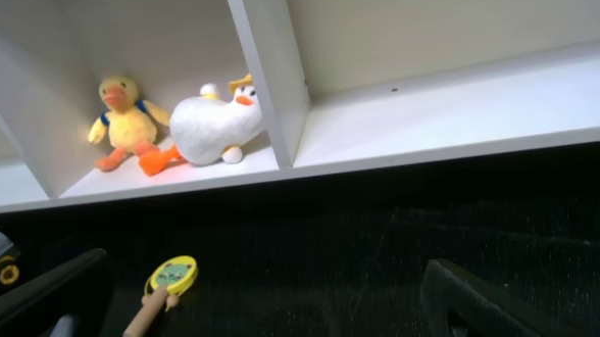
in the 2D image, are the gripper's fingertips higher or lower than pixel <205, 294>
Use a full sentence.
In the 2D image, the gripper's fingertips appear higher than pixel <205, 294>.
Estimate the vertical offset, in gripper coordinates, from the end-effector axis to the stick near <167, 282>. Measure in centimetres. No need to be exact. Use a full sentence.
The up/down move of the end effector in its own frame that lines it up with the stick near <167, 282> is 20 cm down.
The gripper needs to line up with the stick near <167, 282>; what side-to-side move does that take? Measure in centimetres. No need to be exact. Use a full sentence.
Compared with the fingertips, the stick near <167, 282> sits off to the side by 11 cm to the left.
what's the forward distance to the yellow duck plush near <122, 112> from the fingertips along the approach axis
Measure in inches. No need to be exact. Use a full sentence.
Along the tool axis, the yellow duck plush near <122, 112> sits beyond the tool tip by 14 in.
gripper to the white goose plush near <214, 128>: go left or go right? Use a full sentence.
The side of the gripper that the white goose plush near <214, 128> is on is the left.
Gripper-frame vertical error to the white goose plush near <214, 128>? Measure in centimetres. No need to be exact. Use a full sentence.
For the arm to point straight at the white goose plush near <214, 128>, its up/down shift in the gripper's own frame is 7 cm down.
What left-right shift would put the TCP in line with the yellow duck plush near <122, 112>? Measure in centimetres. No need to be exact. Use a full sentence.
The lateral move that lines the hand up with the yellow duck plush near <122, 112> is 21 cm to the left.
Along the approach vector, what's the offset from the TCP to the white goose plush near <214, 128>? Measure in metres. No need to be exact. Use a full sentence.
The gripper's remaining advance to be level with the white goose plush near <214, 128> is 0.25 m.
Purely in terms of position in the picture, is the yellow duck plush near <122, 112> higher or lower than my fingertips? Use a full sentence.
The yellow duck plush near <122, 112> is higher in the picture.
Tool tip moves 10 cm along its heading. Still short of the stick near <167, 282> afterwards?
Yes
